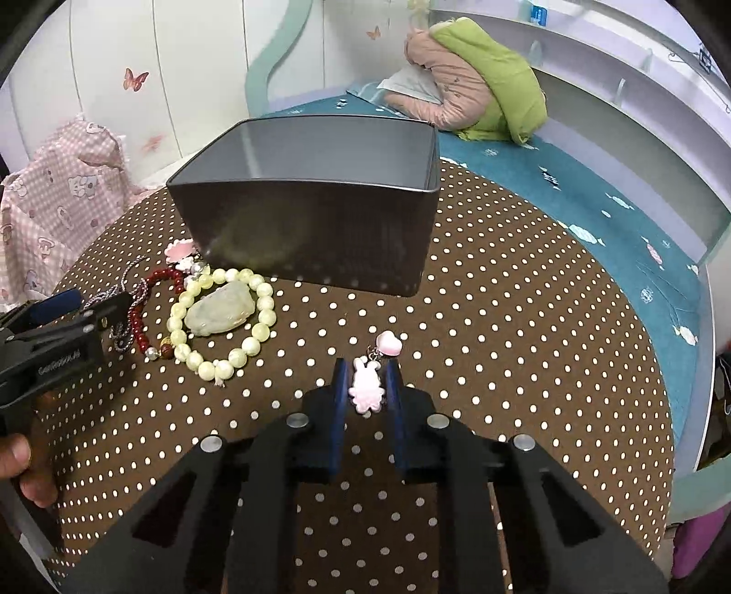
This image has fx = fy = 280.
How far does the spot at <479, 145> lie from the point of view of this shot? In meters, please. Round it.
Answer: 0.93 m
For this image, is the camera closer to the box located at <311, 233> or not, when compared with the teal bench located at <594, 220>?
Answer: yes
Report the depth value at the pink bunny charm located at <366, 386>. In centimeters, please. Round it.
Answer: 12 cm
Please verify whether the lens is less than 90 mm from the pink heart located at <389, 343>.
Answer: no
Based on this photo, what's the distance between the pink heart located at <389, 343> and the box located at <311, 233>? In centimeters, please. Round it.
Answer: 6 cm
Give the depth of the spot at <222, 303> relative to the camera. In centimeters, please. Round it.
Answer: 15 cm
